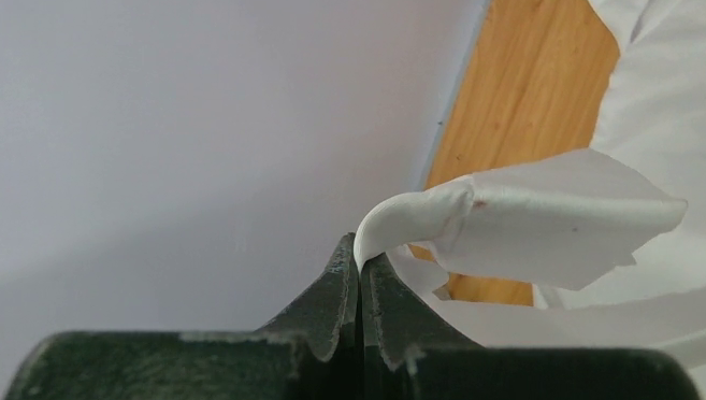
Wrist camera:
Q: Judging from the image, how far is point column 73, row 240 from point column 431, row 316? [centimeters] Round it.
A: 59 cm
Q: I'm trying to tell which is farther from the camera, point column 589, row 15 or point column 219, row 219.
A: point column 219, row 219
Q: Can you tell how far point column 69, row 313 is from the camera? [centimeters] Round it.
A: 59 cm
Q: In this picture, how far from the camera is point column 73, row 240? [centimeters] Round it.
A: 56 cm
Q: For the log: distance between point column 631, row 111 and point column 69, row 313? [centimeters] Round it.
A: 67 cm
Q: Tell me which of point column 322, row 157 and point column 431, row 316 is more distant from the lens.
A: point column 322, row 157
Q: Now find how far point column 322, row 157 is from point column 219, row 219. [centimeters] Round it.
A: 16 cm
